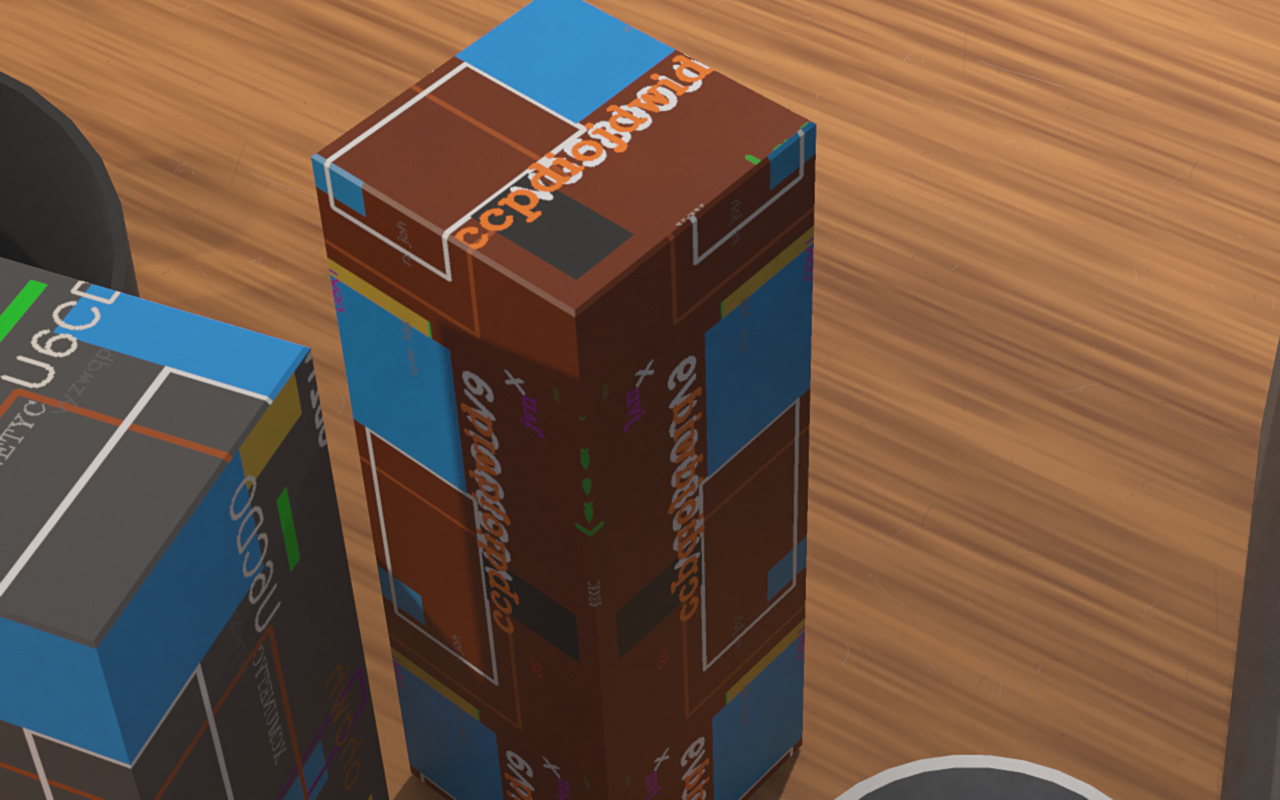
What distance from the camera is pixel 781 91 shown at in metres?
0.809

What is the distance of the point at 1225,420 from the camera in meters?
0.707

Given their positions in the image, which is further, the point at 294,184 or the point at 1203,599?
the point at 294,184

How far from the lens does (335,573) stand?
48.7 centimetres

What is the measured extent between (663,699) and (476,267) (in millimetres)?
131

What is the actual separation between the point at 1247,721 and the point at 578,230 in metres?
0.196

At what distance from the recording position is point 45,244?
0.678m

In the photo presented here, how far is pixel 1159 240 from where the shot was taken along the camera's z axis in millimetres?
757

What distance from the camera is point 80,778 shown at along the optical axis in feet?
1.439

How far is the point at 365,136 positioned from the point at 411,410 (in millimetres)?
60

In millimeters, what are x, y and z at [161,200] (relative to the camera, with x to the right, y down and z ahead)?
(-144, -60, 783)

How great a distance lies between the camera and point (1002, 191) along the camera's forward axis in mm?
774

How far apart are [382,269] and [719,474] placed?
84mm

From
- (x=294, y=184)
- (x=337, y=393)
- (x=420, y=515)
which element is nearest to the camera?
(x=420, y=515)

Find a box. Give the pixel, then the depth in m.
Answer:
[582, 410], 0.477 m

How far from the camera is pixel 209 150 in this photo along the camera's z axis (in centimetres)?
79.8

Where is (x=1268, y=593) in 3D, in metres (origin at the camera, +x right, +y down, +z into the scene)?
(0.135, 0.041, 0.559)

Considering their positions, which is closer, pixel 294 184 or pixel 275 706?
pixel 275 706
